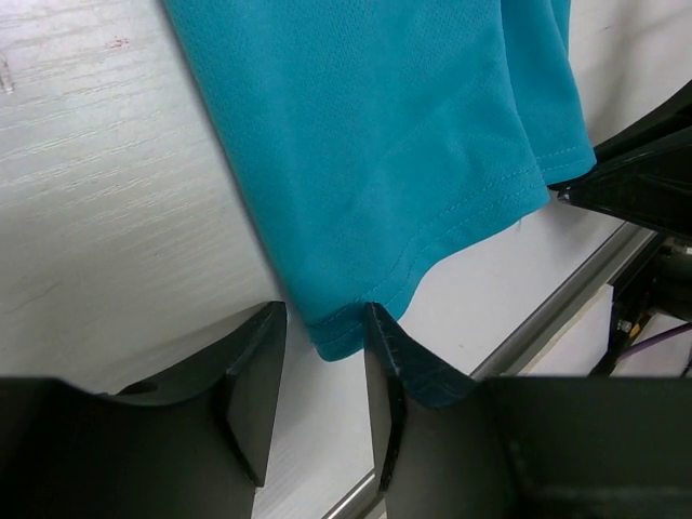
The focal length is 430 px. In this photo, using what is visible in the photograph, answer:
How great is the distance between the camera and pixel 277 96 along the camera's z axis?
0.121 m

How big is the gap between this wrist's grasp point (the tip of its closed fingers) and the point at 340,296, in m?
0.008

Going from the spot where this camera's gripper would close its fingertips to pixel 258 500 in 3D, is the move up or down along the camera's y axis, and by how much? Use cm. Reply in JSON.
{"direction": "down", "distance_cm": 7.7}

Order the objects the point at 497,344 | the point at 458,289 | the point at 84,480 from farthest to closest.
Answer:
the point at 497,344 > the point at 458,289 > the point at 84,480

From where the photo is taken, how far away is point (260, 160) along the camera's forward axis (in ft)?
0.407

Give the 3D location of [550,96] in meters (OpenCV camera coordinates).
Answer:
(0.099, -0.078, 0.196)

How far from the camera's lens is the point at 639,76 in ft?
0.966

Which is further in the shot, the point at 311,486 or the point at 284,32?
the point at 311,486

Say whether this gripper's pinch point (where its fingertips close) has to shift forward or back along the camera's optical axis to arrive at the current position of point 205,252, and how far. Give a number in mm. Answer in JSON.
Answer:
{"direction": "back", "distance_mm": 23}

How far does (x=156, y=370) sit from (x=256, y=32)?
0.328 ft

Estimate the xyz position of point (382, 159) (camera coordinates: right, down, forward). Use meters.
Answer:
(0.016, -0.038, 0.154)

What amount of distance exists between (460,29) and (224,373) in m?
0.145

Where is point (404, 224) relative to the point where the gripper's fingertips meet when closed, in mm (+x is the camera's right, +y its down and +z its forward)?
(32, -32, 19)

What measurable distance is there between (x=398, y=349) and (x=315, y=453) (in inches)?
4.17

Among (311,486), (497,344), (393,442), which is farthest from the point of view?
(497,344)

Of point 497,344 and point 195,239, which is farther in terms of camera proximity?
point 497,344

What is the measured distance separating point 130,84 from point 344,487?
0.186 m

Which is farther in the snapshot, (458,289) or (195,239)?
(458,289)

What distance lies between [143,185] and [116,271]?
0.024m

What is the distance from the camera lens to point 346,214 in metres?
0.148

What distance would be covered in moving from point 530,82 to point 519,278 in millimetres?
114

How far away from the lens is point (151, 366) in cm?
12.5

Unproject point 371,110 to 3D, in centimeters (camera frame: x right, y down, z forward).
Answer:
(1.1, -5.2, 14.5)

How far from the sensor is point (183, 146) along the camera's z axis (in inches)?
4.54

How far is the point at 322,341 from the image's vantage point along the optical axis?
0.154m

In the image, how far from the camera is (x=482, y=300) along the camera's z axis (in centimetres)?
23.6

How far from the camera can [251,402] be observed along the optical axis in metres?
0.101
